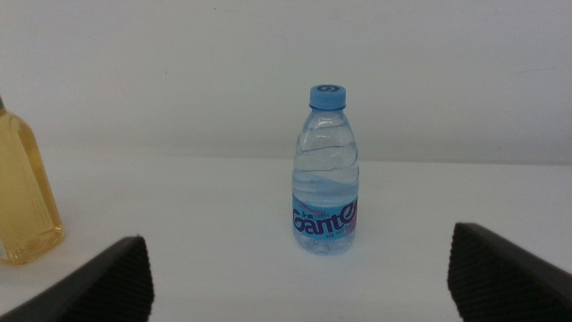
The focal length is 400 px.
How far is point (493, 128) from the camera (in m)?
0.61
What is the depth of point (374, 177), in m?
0.54
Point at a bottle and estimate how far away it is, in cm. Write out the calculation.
Position in the image: (326, 170)
Edge pixels: (325, 85), (325, 254)
Apparent span = 254 − 85 = 169 px
Physical span ≈ 16.0 cm
Depth = focal length × physical span ÷ apparent span = 400 × 16.0 ÷ 169 = 37.9 cm
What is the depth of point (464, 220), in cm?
45.5
